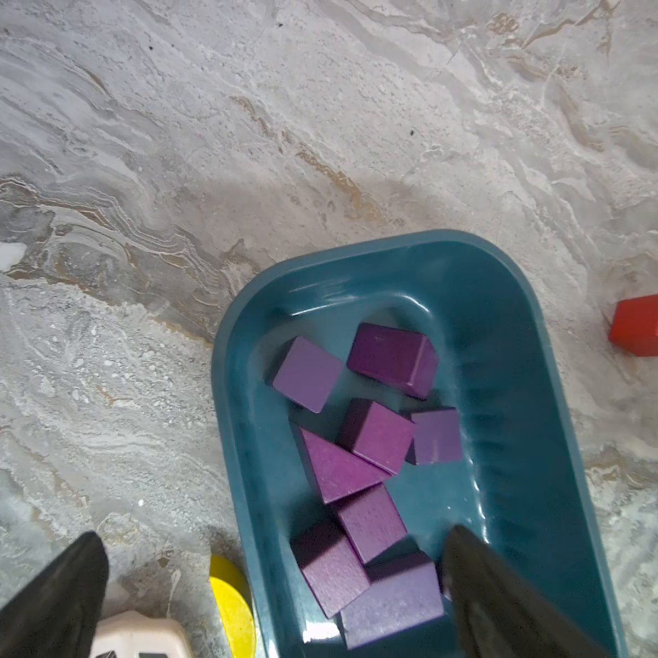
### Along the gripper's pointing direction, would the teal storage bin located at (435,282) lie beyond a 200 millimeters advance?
No

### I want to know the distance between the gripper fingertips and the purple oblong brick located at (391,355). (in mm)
147

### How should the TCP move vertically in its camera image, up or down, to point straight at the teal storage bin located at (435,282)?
up

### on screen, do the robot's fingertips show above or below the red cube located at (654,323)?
Below

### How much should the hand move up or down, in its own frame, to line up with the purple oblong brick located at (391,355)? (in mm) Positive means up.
-20

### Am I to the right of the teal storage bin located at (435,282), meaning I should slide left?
No

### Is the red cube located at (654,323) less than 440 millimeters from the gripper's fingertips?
Yes

